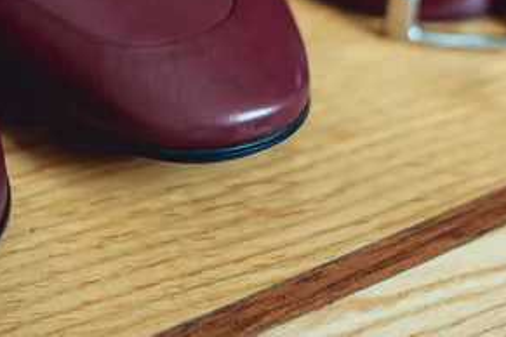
**Compute the depth of the shoe sole at [213, 151] in camera coordinates. Give it in cm. No need to be exact.**
around 43 centimetres

**Pixel [421, 190] is how far from the camera? Give it in cm. No need to be exact.**
around 47 centimetres

**How far do you reckon pixel [270, 13] is from the shoe sole at [213, 151]? Give it in cm. No need to be exact.**
around 4 centimetres

**Estimate how far from the lens pixel [440, 124] is. Give it in cm. No need to be exact.**
around 48 centimetres

**Estimate the distance from the camera to pixel [343, 209]. Give it in cm. No need to be exact.**
around 46 centimetres

**How far is pixel [440, 124] from pixel [343, 209]? Give it in cm. No need to be exact.**
around 4 centimetres

